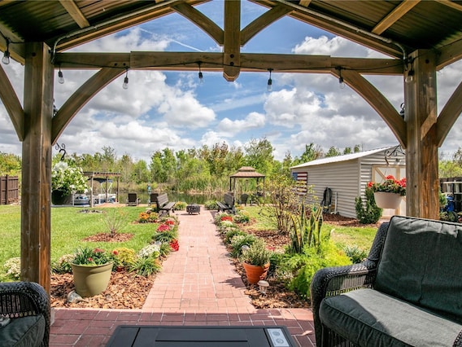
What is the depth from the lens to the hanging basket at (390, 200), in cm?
356.8
